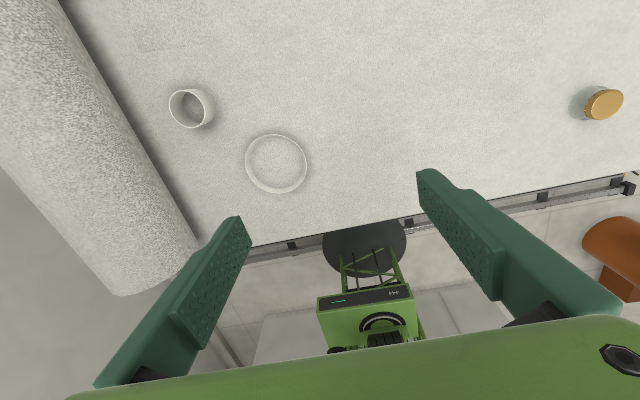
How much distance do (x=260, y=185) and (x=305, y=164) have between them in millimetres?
156

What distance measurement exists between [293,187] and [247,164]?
15.0cm

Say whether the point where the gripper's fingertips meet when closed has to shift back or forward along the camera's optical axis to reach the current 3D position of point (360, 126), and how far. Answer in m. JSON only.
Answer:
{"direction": "forward", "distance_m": 0.527}

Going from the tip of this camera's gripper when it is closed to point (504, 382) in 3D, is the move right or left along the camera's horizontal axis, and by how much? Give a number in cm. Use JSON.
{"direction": "right", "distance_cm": 2.1}

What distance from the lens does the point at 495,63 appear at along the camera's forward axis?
59.9cm

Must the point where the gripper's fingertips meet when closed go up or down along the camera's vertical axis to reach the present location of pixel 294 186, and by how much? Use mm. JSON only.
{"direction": "up", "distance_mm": 47}

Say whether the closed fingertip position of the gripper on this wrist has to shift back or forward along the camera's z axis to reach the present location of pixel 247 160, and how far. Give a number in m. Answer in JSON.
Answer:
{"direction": "forward", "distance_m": 0.569}

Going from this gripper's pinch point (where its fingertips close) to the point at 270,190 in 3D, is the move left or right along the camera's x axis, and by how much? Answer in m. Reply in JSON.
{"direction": "left", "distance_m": 0.156}

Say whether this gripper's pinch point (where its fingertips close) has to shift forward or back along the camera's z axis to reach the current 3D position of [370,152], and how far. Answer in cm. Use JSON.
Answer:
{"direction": "forward", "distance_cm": 55.9}

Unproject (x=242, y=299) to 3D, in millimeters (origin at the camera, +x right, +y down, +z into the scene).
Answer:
(-641, 822, 2033)

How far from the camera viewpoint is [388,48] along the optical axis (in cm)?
59.0

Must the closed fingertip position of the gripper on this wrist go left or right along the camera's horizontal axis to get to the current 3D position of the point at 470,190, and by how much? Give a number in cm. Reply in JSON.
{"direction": "right", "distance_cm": 5.8}

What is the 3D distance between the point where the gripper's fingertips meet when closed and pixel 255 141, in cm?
59.3

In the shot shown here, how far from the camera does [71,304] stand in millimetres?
1307

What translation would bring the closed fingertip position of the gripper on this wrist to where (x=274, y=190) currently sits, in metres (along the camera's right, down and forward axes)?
(-0.145, -0.035, 0.611)

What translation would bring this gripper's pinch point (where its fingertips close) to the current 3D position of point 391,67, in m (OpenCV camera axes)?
(0.172, -0.334, 0.462)

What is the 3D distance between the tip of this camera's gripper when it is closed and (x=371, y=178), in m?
0.618

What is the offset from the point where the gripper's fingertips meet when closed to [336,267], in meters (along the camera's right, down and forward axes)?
(0.097, 0.410, 1.372)

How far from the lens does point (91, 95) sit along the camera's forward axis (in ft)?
1.810
